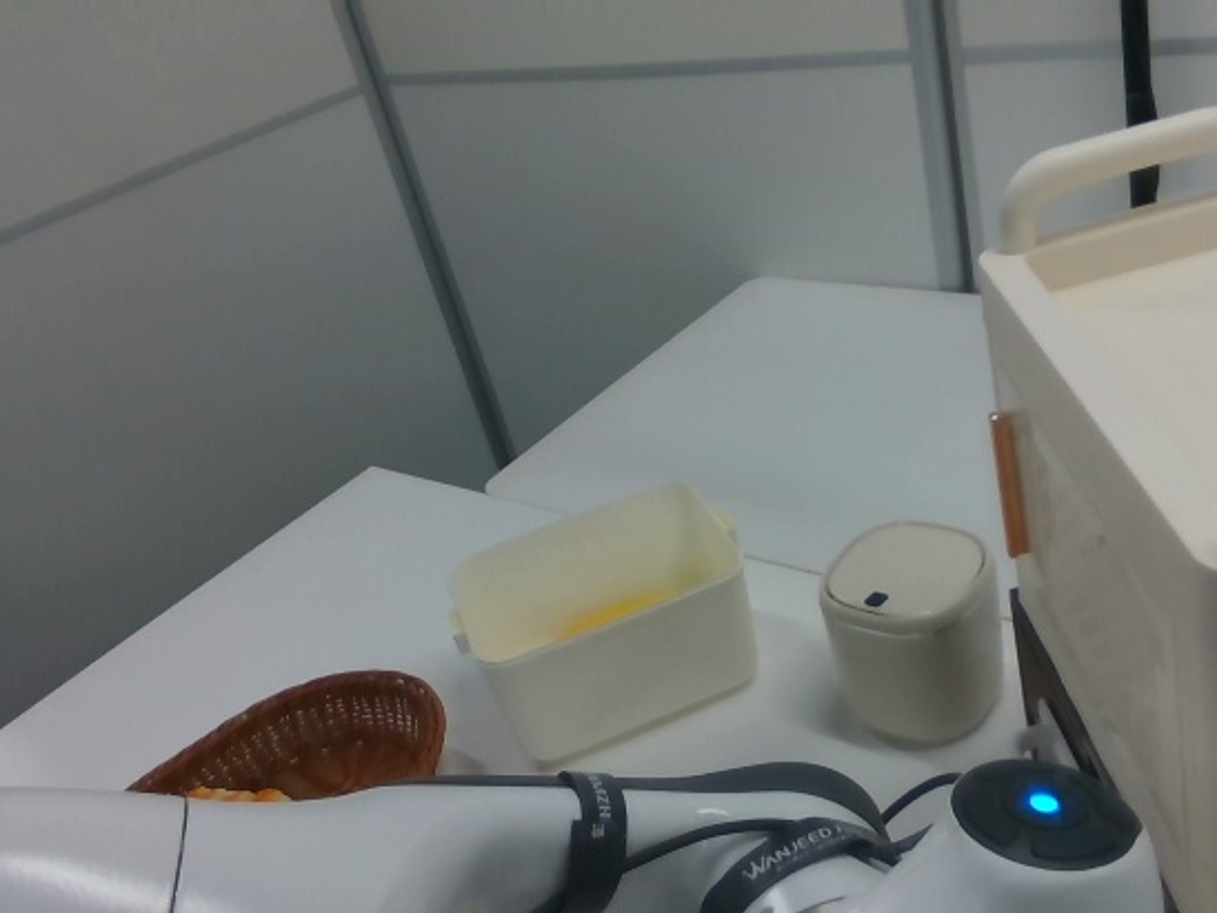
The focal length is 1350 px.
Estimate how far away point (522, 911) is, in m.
0.553
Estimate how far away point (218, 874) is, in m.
0.410
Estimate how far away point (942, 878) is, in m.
0.500
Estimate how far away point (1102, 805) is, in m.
0.512
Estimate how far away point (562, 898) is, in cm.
55.8
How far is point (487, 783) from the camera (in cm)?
54.8
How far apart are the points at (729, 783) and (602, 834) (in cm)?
6.9
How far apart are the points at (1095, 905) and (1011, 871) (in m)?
0.033
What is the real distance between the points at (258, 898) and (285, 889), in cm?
0.9
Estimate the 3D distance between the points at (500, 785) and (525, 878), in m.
0.038
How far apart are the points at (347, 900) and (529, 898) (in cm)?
13.5
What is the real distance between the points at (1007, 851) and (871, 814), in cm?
12.3
